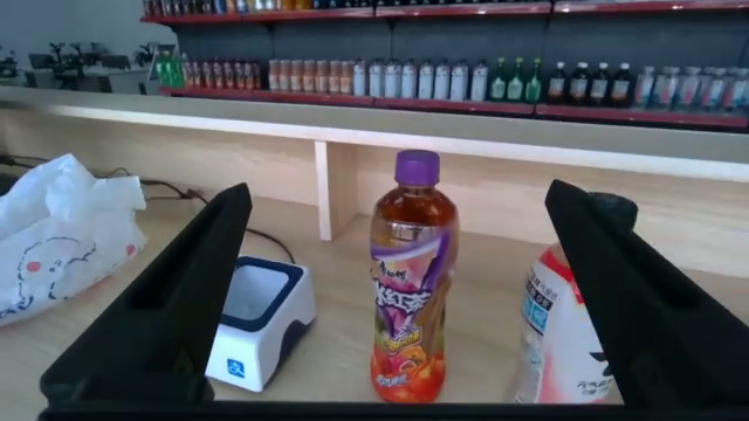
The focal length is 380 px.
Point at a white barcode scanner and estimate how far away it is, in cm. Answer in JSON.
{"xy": [259, 322], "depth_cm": 34.2}
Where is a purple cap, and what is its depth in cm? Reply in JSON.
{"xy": [417, 168], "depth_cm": 23.4}
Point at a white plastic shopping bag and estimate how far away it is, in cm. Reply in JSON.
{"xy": [59, 239], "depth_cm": 44.6}
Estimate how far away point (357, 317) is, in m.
0.43
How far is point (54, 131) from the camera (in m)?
0.91
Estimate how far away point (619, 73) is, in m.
1.65
